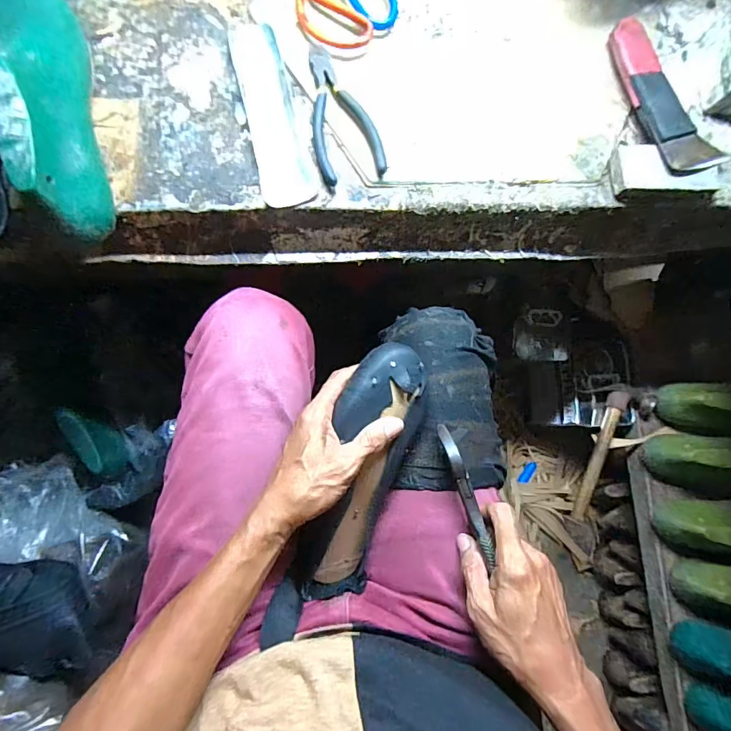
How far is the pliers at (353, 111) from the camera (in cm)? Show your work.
Opposite edges: (309, 47), (337, 181)
Actual size parallel to the image plane ≈ 13.6 cm
Size in pixels = √((337 − 309)² + (181 − 47)²) = 137 px
Focal length ≈ 430 px
Depth = focal length × actual size / size in pixels = 430 × 13.6 / 137 = 42.7 cm
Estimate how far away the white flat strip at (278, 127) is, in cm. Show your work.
Opposite edges: (250, 23), (291, 207)
Actual size parallel to the image plane ≈ 18.8 cm
Size in pixels = √((291 − 250)² + (207 − 23)²) = 189 px
Depth = focal length × actual size / size in pixels = 430 × 18.8 / 189 = 42.8 cm
